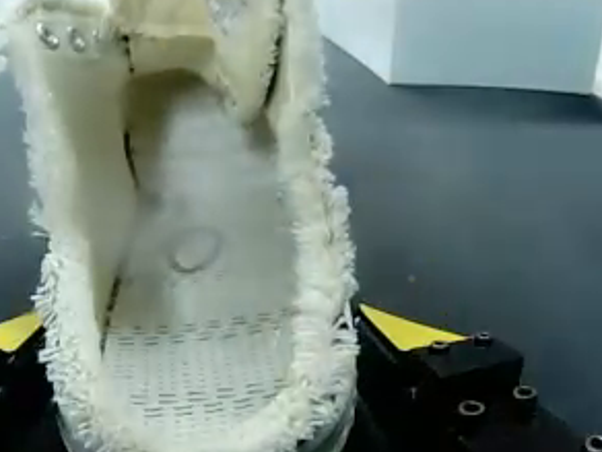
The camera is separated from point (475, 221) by 19.9 cm.
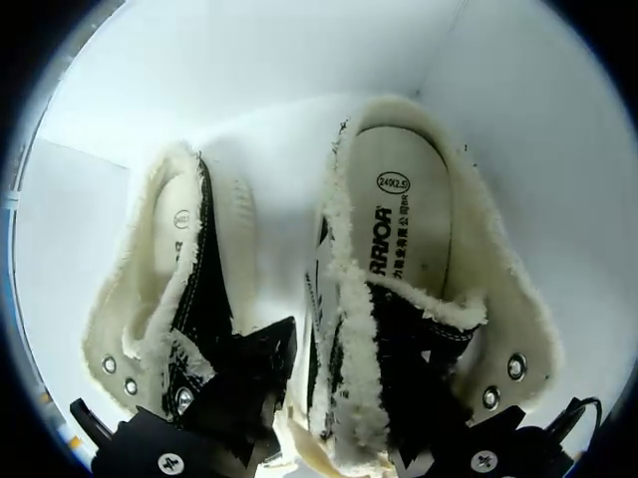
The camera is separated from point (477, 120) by 13.5 cm.
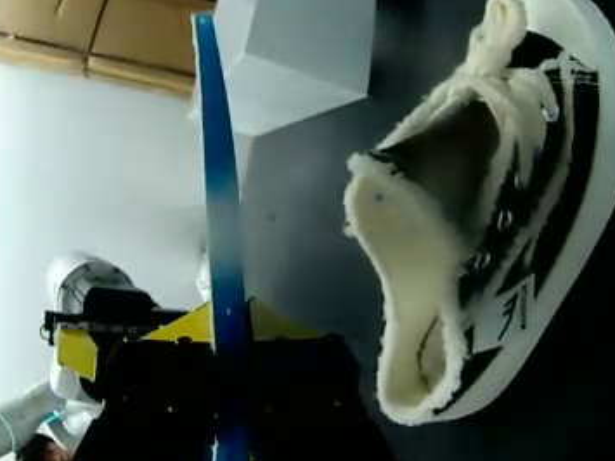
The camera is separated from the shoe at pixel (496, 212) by 12.3 cm.
